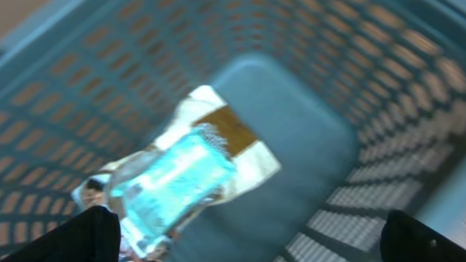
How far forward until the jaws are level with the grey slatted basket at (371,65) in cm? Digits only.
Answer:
24.3
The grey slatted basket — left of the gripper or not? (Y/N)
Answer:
N.
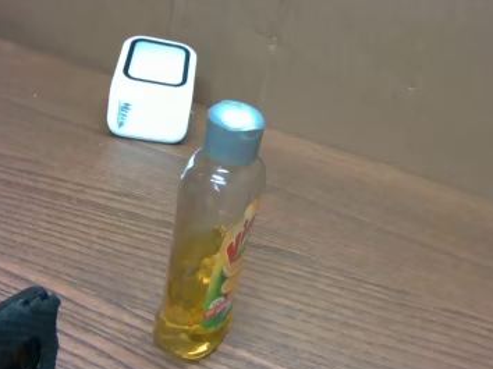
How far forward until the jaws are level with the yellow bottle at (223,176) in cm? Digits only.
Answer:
14.0
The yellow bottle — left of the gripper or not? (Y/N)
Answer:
Y.
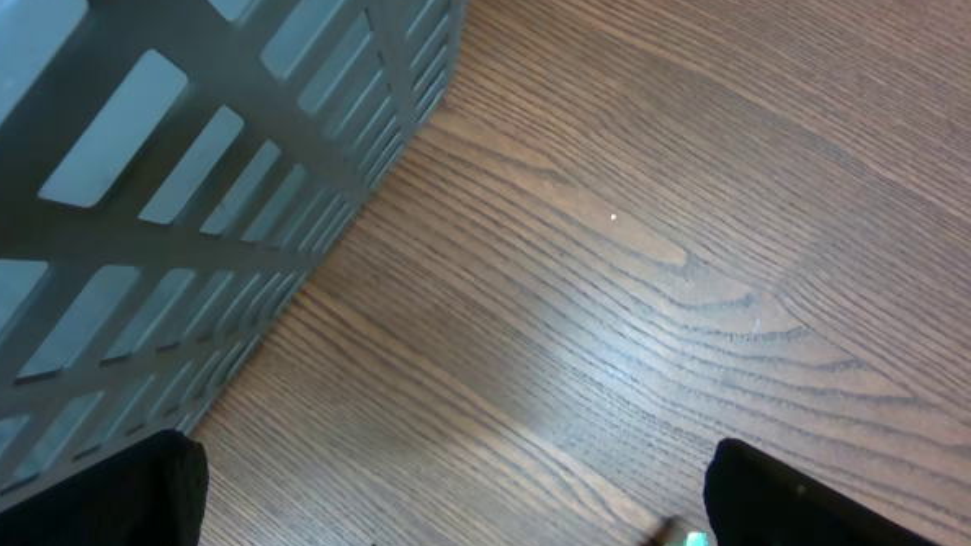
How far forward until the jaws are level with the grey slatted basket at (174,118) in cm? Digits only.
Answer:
3.4
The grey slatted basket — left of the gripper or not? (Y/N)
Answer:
Y.
